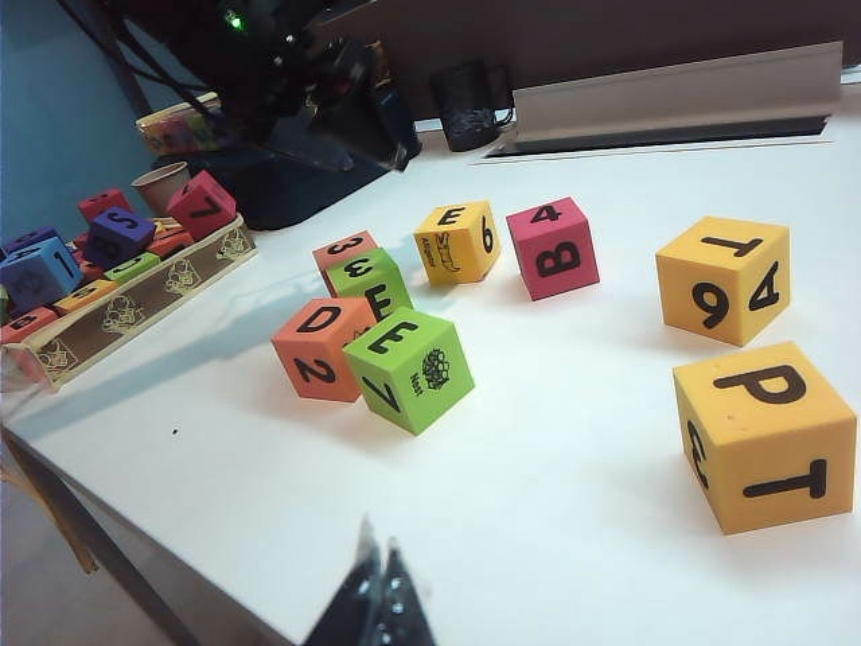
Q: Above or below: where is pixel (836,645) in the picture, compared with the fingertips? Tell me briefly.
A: In the picture, pixel (836,645) is below the fingertips.
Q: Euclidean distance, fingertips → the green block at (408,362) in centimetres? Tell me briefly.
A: 24.7 cm from the fingertips.
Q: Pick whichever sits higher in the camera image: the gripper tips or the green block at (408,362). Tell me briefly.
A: In the camera image, the green block at (408,362) appears higher than the gripper tips.
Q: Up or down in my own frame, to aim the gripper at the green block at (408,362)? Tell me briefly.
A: You'd move down.
